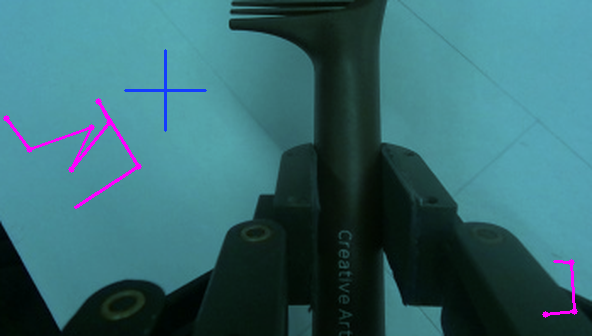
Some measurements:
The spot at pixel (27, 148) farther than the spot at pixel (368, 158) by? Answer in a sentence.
The spot at pixel (27, 148) is 8.1cm farther back.
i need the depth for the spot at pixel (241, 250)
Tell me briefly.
Estimated at 6.5cm.
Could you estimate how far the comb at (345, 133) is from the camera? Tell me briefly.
8.7cm, roughly.
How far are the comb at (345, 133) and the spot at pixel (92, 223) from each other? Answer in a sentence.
My estimate is 12.2cm.
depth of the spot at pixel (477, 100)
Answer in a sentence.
The depth is 15.8cm.
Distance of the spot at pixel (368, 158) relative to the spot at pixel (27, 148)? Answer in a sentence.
It's about 15.9cm.
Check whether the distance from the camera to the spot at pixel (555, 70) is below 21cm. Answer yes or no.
yes
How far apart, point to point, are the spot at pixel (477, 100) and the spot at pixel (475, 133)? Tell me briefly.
Roughly 1.6cm in a straight line.
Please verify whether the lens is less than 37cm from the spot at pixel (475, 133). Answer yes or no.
yes
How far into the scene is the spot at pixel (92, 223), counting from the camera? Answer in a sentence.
I'd estimate 15.6cm.
